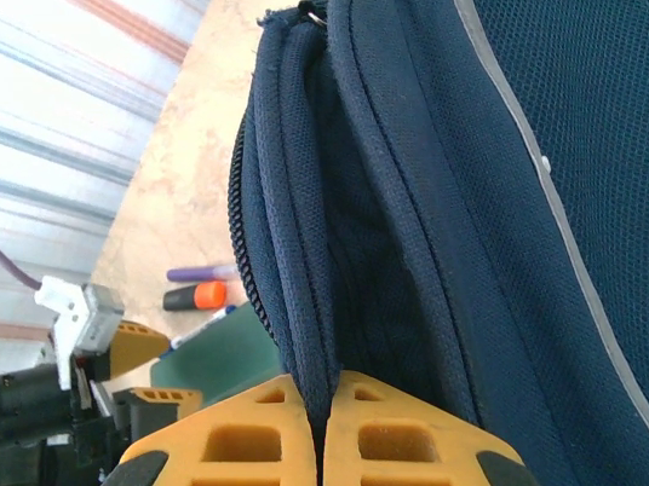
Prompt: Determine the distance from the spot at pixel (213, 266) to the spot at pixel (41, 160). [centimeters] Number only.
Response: 37.6

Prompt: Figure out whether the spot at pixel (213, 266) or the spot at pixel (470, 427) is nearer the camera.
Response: spot at pixel (470, 427)

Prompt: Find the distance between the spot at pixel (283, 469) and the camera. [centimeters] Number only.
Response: 6.1

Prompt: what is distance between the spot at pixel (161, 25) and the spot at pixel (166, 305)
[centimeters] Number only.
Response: 44.3

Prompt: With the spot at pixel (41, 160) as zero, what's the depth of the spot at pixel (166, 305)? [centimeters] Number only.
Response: -13.3

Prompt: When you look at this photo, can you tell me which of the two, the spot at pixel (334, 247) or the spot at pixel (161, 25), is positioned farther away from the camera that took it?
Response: spot at pixel (161, 25)

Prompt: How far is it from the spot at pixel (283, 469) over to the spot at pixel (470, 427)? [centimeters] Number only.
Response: 2.8

